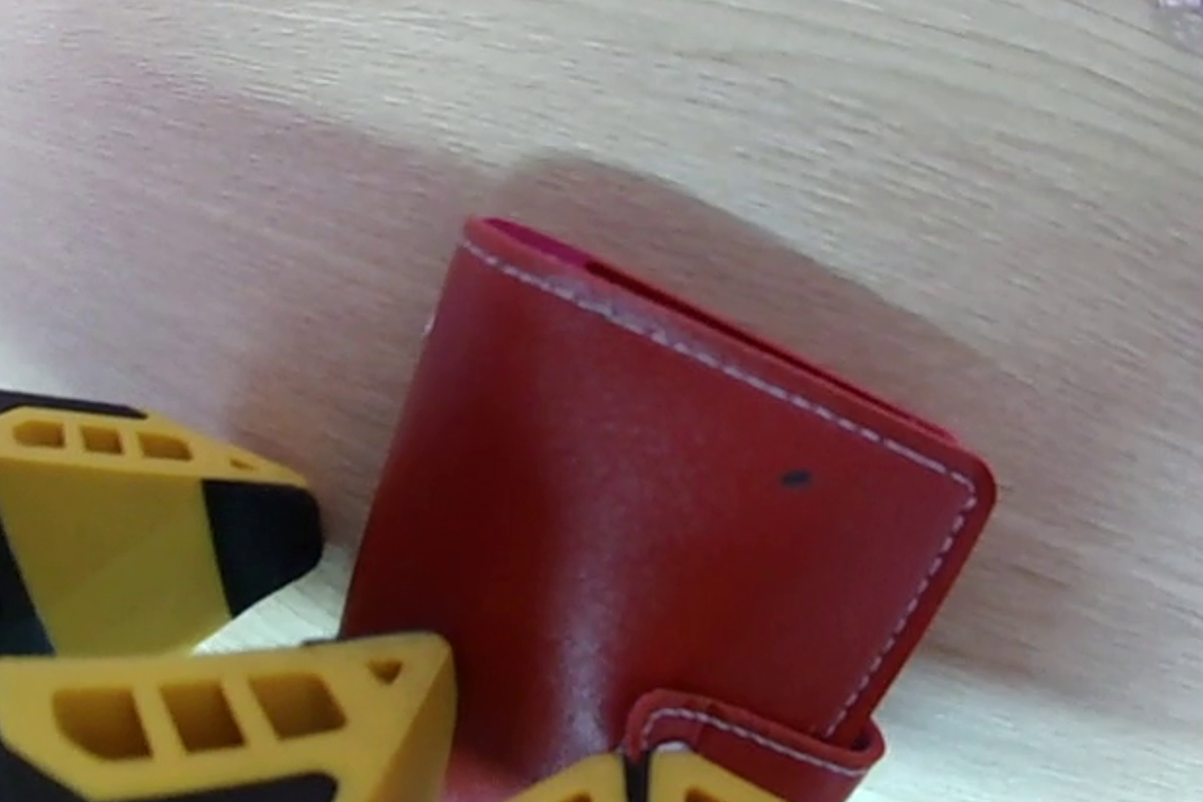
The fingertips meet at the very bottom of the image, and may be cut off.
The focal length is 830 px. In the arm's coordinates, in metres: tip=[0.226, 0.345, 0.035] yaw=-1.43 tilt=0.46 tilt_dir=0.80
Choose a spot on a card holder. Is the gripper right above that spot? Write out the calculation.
Card holder: at (660, 530)
Going straight down, the gripper lands at: (704, 681)
Gap right in the picture ≈ -0.001 m
Gap up in the picture ≈ 0.030 m
Picture right, in the arm's axes = (cos(yaw), sin(yaw)) = (cos(-1.43), sin(-1.43)) = (0.140, -0.990)
Picture up, in the arm's axes = (-sin(yaw), cos(yaw)) = (0.990, 0.140)
Move = gap right × picture right + gap up × picture up = -0.001 × (0.140, -0.990) + 0.030 × (0.990, 0.140) = (0.030, 0.005) m
New position = tip + move = (0.226, 0.345) + (0.030, 0.005) = (0.256, 0.350) m
Length of the move = √(0.030² + 0.005²) = 0.030 m
Lined up (within 0.02 m)? 0.030 ≥ 0.02, so no
